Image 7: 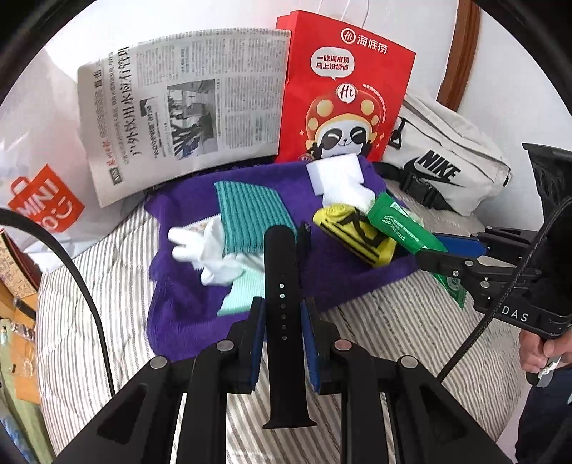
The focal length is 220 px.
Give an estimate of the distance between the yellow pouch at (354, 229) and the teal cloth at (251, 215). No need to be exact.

The teal cloth at (251, 215) lies at a distance from the yellow pouch at (354, 229) of about 12 cm.

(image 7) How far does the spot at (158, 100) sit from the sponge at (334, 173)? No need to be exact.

A straight line from the sponge at (334, 173) to the spot at (158, 100) would be 26 cm long.

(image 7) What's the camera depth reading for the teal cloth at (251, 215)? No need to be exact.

The teal cloth at (251, 215) is at a depth of 25 cm.

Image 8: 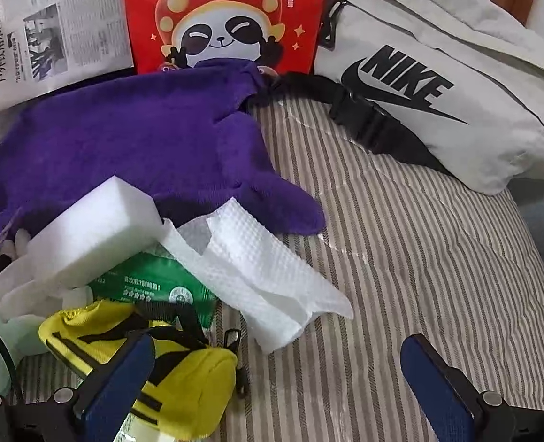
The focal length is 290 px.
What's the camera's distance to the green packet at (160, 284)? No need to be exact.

The estimated depth of the green packet at (160, 284) from the camera is 18 cm.

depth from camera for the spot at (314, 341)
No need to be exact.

The spot at (314, 341) sits 17 cm from the camera.

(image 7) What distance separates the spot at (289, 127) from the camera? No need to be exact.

Measured from the camera, the spot at (289, 127) is 29 cm away.

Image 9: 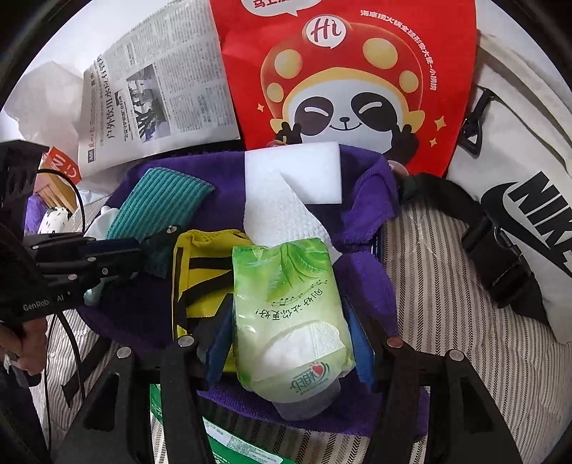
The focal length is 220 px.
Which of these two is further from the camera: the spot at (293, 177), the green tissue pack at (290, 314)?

Of the spot at (293, 177) and the green tissue pack at (290, 314), the one with the larger depth is the spot at (293, 177).

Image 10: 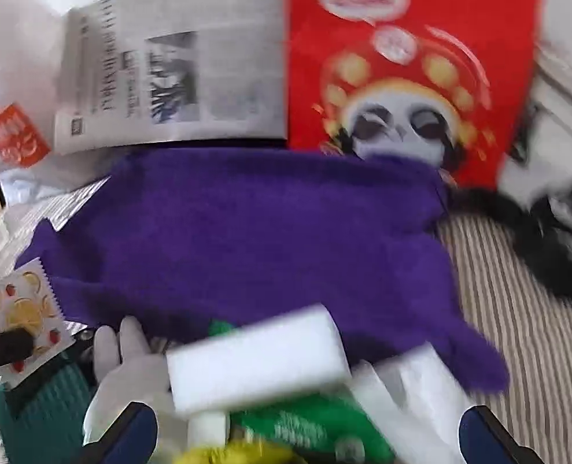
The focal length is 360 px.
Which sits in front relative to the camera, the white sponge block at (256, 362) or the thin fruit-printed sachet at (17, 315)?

Checking the white sponge block at (256, 362) against the thin fruit-printed sachet at (17, 315), the one with less depth is the white sponge block.

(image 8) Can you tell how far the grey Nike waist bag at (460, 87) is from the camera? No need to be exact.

Measured from the camera, the grey Nike waist bag at (460, 87) is 21 cm away.

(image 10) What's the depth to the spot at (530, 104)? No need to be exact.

The spot at (530, 104) appears at a camera distance of 27 cm.

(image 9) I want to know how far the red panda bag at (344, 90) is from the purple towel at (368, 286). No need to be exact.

The direct distance between the red panda bag at (344, 90) and the purple towel at (368, 286) works out to 16 cm.

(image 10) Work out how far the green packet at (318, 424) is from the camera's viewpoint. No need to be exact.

The z-distance from the camera to the green packet at (318, 424) is 18 cm.

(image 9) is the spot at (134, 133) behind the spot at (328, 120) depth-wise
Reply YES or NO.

YES

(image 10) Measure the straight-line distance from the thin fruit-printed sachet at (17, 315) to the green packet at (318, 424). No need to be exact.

The thin fruit-printed sachet at (17, 315) and the green packet at (318, 424) sit about 20 cm from each other.

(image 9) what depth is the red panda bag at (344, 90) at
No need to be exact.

The red panda bag at (344, 90) lies at roughly 15 cm from the camera.

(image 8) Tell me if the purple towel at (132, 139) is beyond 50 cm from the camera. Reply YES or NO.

NO

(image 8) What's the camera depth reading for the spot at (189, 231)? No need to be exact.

The spot at (189, 231) is at a depth of 16 cm.

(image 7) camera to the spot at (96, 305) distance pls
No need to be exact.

Looking through the camera, the spot at (96, 305) is about 19 cm away.

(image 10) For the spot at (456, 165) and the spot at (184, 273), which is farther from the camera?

From the camera's viewpoint, the farther of the spot at (456, 165) and the spot at (184, 273) is the spot at (456, 165).

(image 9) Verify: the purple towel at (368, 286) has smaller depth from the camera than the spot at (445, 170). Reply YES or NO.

YES

